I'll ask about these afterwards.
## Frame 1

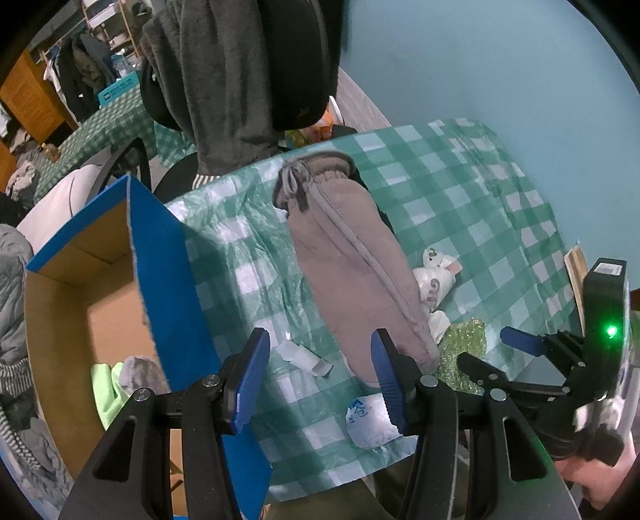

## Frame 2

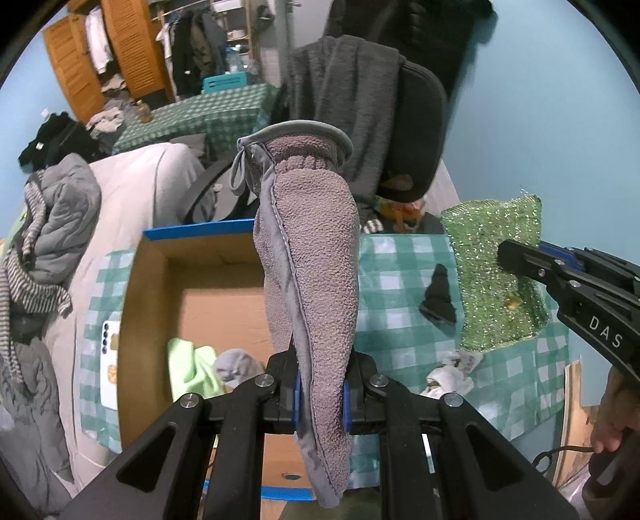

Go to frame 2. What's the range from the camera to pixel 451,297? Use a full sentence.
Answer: The distance between the lens and pixel 451,297 is 350mm.
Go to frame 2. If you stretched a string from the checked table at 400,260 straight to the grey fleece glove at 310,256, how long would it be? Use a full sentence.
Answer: From the checked table at 400,260 to the grey fleece glove at 310,256 it is 307mm.
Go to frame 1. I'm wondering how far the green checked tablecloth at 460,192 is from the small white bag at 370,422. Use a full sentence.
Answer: The distance from the small white bag at 370,422 to the green checked tablecloth at 460,192 is 297mm.
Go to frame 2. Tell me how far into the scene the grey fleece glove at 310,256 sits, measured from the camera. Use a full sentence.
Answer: The camera is separated from the grey fleece glove at 310,256 by 99mm.
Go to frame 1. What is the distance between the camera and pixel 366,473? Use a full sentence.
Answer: Measured from the camera, pixel 366,473 is 190mm away.
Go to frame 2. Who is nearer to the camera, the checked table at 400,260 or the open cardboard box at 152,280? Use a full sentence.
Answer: Of the checked table at 400,260 and the open cardboard box at 152,280, the lower depth value goes to the open cardboard box.
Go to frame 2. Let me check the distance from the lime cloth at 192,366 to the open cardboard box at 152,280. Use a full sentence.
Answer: The estimated distance from the open cardboard box at 152,280 to the lime cloth at 192,366 is 136mm.
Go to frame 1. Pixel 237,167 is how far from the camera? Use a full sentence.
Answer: Pixel 237,167 sits 522mm from the camera.
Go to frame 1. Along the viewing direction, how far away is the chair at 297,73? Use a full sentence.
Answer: The chair at 297,73 is at a depth of 358mm.
